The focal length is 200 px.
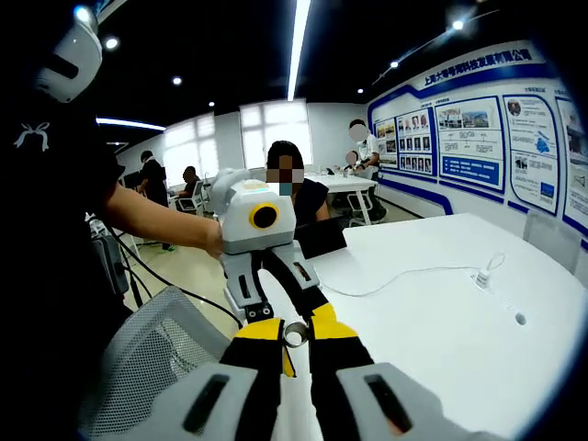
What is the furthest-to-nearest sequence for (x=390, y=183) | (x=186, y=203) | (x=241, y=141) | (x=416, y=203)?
1. (x=241, y=141)
2. (x=390, y=183)
3. (x=186, y=203)
4. (x=416, y=203)

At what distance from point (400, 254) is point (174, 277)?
92.24 inches

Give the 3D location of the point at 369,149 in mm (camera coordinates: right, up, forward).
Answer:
(1019, 1105, 2444)

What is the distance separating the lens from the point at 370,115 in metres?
3.88

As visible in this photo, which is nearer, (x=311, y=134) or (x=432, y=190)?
(x=432, y=190)

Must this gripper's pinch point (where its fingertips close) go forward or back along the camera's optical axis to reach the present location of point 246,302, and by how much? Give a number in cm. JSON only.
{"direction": "forward", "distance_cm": 3.4}

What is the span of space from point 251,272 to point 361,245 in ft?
1.72

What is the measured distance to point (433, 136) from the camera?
6.859ft

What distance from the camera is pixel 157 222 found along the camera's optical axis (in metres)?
0.24

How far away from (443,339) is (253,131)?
478.6 cm

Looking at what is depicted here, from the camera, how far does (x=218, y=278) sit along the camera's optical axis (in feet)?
6.31

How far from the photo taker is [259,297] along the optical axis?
167 mm

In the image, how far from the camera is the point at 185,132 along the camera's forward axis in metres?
3.90

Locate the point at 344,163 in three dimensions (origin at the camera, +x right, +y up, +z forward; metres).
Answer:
(1.134, 1.550, 4.453)

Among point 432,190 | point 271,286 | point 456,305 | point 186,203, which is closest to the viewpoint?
point 456,305

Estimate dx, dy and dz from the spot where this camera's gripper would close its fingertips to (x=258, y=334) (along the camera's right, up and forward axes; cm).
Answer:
(-2.3, 1.0, -4.3)

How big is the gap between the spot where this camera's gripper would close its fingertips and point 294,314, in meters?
0.27

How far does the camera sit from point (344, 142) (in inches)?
169.14

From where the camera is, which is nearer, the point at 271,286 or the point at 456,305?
the point at 456,305

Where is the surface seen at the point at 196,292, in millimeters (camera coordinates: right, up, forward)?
(-1020, -654, 1684)

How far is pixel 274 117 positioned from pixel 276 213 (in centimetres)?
468.3

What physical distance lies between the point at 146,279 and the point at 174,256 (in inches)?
25.27

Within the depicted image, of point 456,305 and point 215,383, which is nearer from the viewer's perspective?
point 215,383

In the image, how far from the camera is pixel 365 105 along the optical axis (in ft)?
13.21

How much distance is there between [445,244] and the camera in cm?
54.4

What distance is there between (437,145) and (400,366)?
296.3cm

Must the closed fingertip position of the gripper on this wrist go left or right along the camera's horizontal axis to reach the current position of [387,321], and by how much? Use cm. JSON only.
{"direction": "right", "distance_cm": 16.9}
